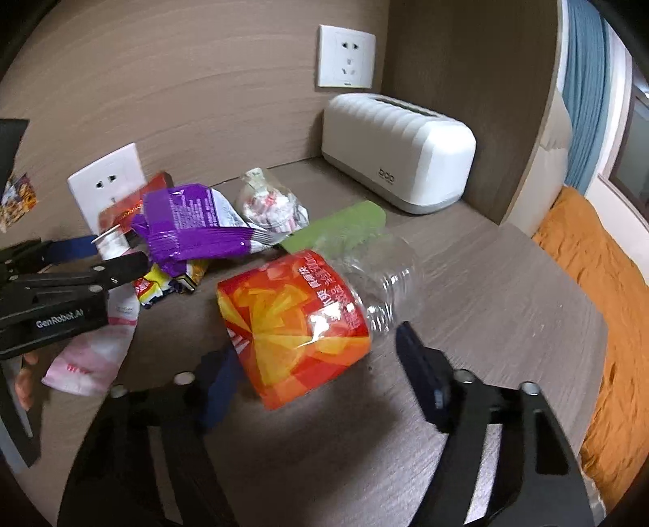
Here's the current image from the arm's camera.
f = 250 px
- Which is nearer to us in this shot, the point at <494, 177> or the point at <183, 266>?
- the point at <183, 266>
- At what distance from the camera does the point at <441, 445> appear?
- approximately 98 millimetres
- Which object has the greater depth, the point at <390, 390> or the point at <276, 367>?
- the point at <390, 390>
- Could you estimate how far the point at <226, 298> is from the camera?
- approximately 106 millimetres
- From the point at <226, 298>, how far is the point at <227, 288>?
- approximately 6 millimetres
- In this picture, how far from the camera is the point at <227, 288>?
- approximately 110 millimetres
